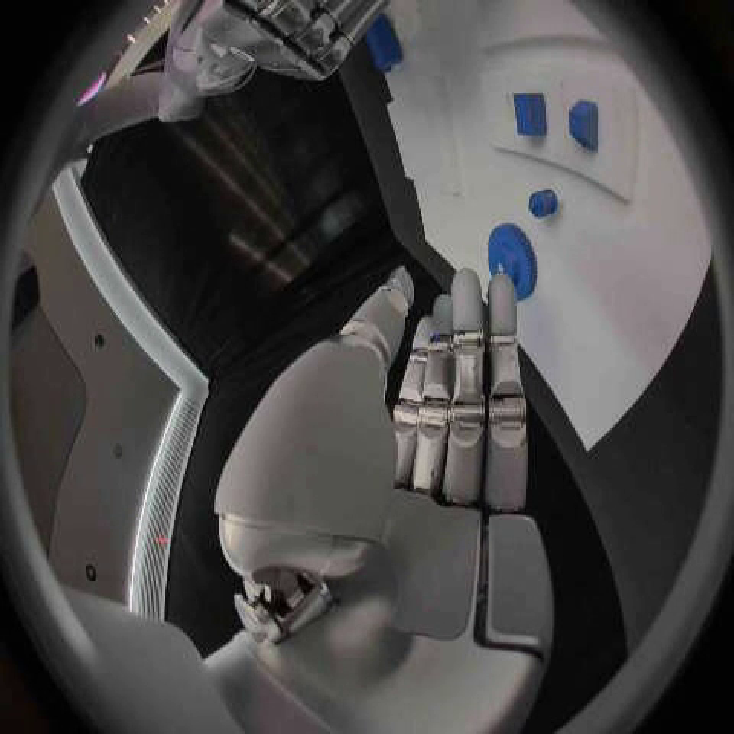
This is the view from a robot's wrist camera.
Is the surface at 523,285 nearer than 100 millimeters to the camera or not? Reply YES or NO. NO
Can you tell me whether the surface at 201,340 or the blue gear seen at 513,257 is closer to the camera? It's the blue gear seen at 513,257.
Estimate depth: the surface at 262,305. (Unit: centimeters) Somewhere near 118.9 centimeters.
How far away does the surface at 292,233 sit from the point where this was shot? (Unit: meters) The surface at 292,233 sits about 0.929 meters away.
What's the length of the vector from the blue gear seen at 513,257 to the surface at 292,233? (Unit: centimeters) Best guess: 105.3 centimeters.
